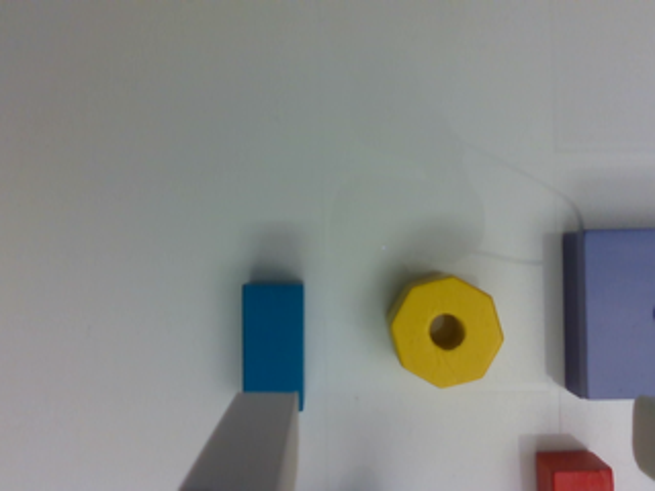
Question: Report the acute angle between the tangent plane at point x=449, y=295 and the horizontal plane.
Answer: 2°.

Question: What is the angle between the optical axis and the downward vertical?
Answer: 2°.

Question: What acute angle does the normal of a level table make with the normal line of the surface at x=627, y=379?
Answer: 2°.

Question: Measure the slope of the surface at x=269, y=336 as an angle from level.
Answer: 1°.

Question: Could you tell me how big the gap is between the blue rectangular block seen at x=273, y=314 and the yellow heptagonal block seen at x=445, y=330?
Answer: 4.1 centimetres.

